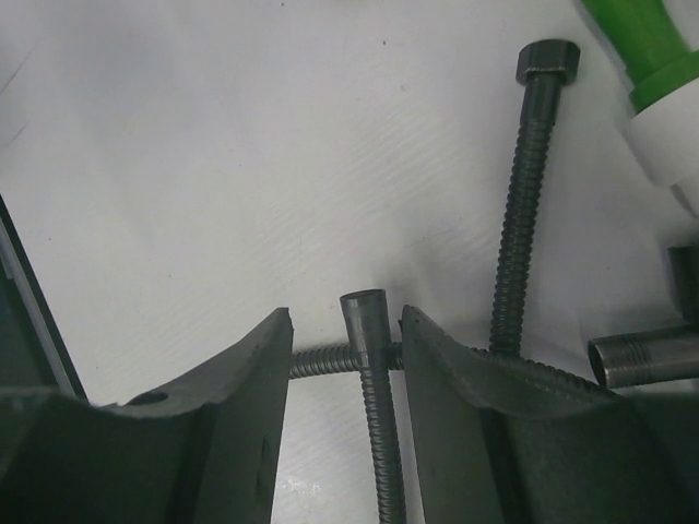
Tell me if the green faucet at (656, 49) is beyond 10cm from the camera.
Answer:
yes
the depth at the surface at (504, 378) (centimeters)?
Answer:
9cm
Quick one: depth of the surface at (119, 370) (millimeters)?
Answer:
298mm
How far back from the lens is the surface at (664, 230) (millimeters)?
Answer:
173mm
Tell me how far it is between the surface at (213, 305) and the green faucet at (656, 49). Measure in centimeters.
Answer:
25cm
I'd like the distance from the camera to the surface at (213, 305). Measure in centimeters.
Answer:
26cm
